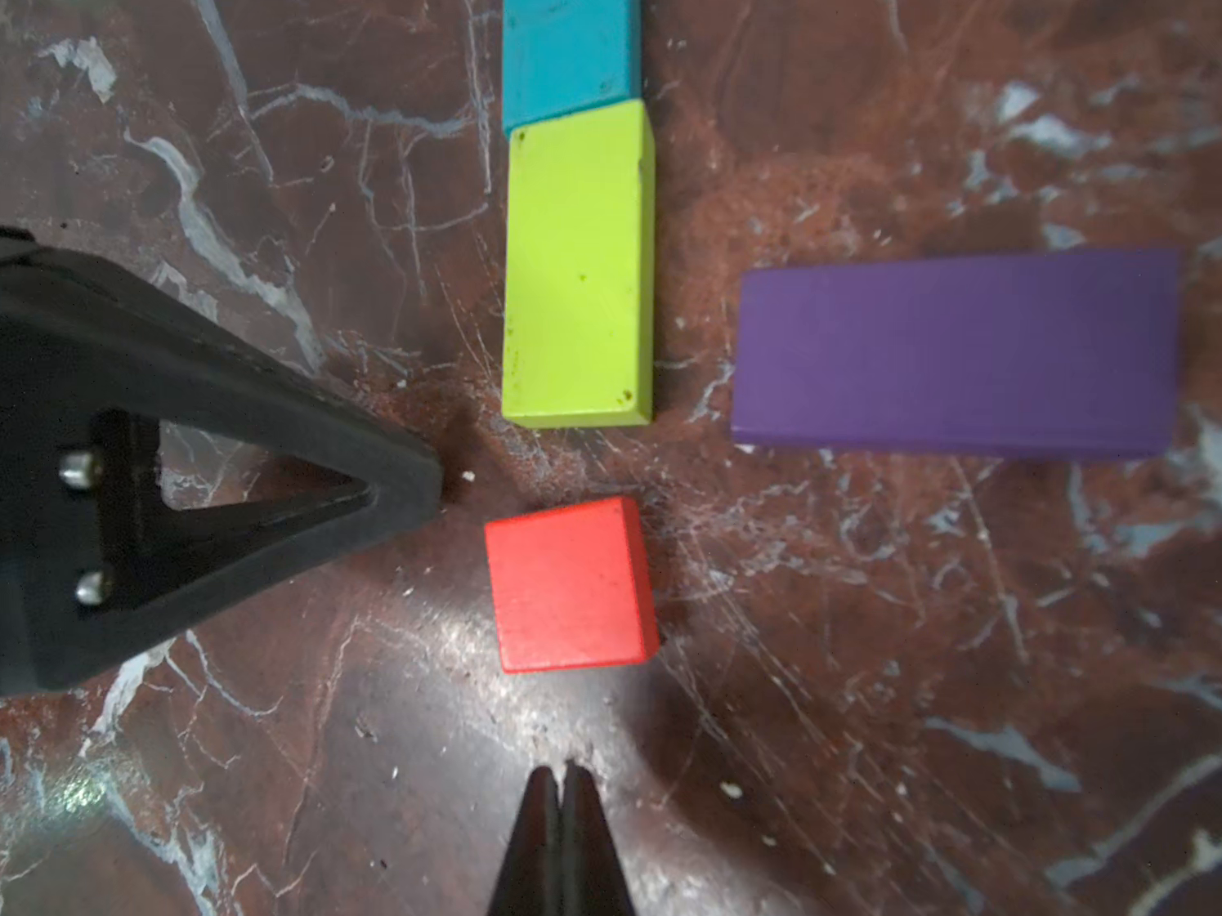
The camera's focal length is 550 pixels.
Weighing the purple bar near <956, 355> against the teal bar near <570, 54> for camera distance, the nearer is the purple bar.
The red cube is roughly 1.3 inches across.
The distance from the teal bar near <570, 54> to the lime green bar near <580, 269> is 1.7 inches.
